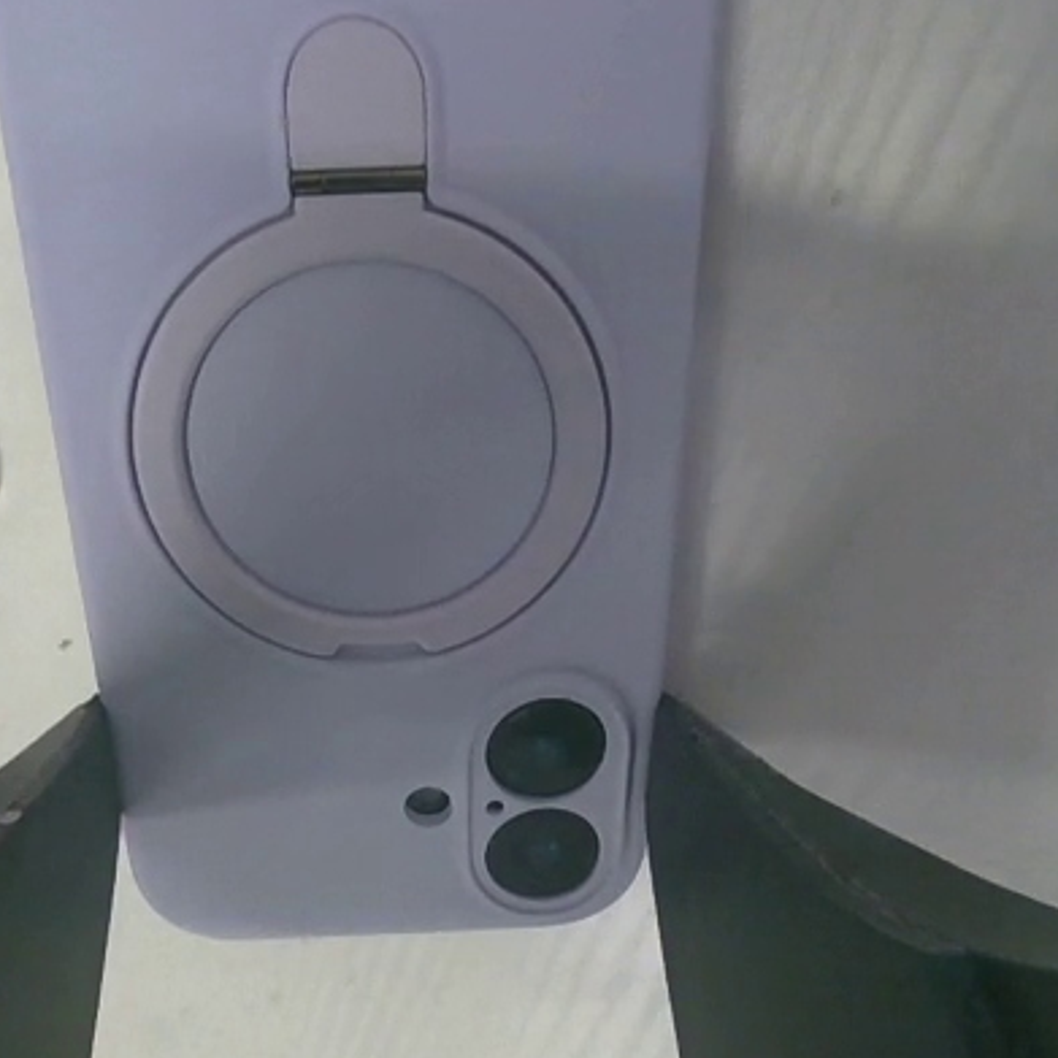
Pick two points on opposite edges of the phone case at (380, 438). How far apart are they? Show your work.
True size ≈ 7.1 cm
Edge pixels: (58, 438), (680, 438)
Size in the image = 680 - 58 = 622 px
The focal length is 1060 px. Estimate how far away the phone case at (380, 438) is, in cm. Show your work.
Depth = focal length * true size / size in the image = 1060 * 7.1 / 622 = 12.1 cm
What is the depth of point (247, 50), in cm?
10.4
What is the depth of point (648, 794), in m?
0.14
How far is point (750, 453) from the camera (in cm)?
13.1
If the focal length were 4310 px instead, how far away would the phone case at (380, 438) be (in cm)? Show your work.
Depth = focal length * true size / size in the image = 4310 * 7.1 / 622 = 49.2 cm
